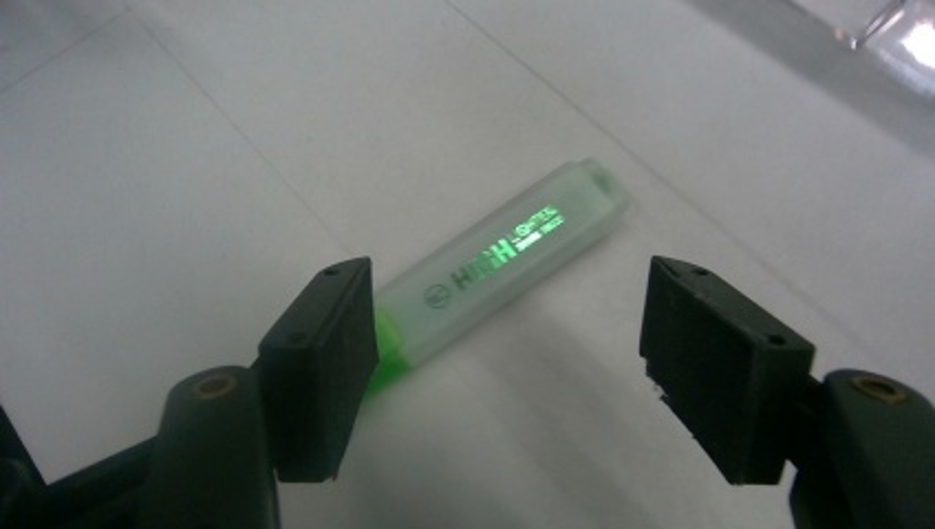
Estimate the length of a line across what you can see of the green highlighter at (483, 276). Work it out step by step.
Physical size ≈ 2.7 cm
Opposite edges: (457, 237), (503, 305)
Size in the image = √((503 - 457)² + (305 - 237)²) = 82 px
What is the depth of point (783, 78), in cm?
16.8
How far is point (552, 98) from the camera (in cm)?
16.9
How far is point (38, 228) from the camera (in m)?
0.16
